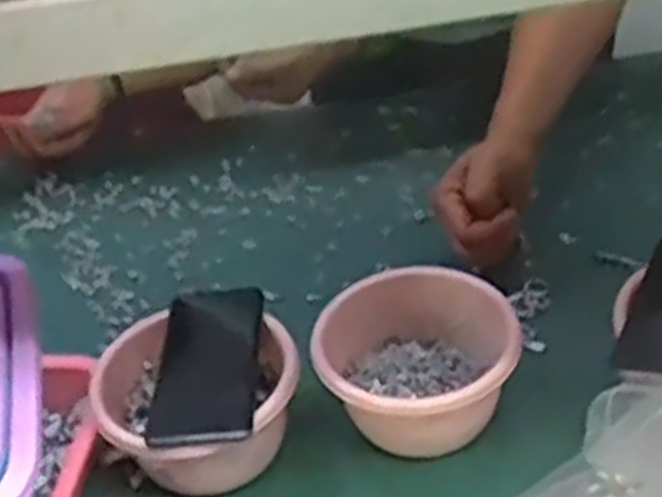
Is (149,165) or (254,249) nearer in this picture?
(254,249)

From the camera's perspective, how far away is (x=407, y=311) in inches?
30.84

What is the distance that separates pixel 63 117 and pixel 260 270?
33.0cm

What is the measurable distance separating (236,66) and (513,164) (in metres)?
0.33

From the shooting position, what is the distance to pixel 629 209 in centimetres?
96.5

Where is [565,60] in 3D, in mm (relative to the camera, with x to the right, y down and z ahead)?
(191, -154, 830)

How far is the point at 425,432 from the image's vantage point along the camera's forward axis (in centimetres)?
71.0

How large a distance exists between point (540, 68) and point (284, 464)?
375 millimetres

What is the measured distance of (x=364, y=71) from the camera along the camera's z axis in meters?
1.09

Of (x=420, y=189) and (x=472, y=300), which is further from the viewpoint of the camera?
(x=420, y=189)

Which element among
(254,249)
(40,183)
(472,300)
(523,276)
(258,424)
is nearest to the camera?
(258,424)

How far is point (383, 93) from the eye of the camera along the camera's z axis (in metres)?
1.09

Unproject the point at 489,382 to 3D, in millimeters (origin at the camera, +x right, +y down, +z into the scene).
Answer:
(110, 93, 704)

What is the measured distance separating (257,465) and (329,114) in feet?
1.74

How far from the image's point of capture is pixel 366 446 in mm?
744

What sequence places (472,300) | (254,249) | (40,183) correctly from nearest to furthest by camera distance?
(472,300) < (254,249) < (40,183)

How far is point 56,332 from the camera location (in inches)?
35.51

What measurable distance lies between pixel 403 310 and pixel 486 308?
6.4cm

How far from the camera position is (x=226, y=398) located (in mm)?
701

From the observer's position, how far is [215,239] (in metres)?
0.99

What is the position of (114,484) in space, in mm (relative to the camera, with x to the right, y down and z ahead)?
(-163, 178, 768)

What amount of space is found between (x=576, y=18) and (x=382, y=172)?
0.29 meters
